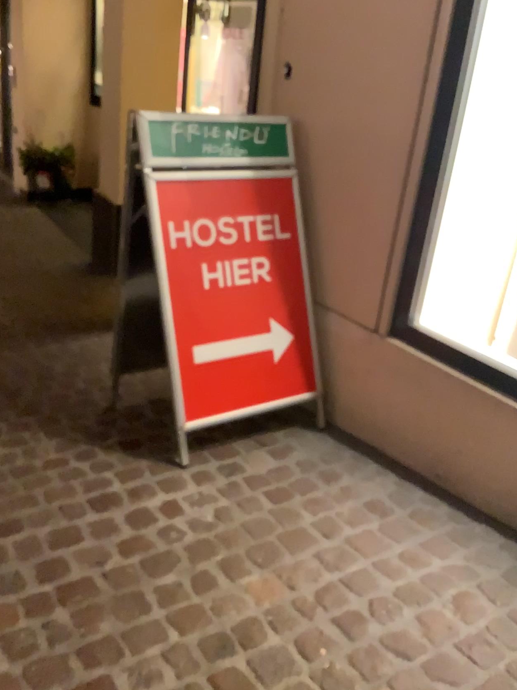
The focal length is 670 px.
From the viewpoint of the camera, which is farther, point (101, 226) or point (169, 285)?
point (101, 226)

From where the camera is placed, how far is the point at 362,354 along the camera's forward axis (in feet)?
8.03

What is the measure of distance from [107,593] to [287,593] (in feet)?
1.49

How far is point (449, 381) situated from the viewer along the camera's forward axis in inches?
83.7

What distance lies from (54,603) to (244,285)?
121 cm

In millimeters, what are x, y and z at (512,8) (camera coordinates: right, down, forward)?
(785, -1041, 2036)

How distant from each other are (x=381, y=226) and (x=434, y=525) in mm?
991

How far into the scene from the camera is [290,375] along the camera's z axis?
2508 millimetres

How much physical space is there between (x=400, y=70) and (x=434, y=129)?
0.78ft

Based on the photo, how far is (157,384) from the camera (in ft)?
9.28

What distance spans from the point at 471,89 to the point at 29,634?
2010mm

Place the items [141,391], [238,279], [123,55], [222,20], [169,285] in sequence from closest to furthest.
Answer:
[169,285] → [238,279] → [141,391] → [222,20] → [123,55]

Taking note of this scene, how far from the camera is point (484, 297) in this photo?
249 cm

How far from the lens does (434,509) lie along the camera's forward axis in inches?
81.4

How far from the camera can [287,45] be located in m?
2.52

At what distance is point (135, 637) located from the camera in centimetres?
157

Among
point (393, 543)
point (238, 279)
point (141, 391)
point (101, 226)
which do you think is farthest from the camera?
point (101, 226)

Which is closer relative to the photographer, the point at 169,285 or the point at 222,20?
the point at 169,285

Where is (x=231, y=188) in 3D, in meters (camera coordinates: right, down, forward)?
(-0.09, -0.55, 2.33)

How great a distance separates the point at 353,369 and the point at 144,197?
98 centimetres

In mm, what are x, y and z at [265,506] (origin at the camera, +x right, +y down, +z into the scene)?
(23, 496, 2073)

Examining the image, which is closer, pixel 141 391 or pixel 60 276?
pixel 141 391

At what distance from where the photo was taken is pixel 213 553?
6.09ft
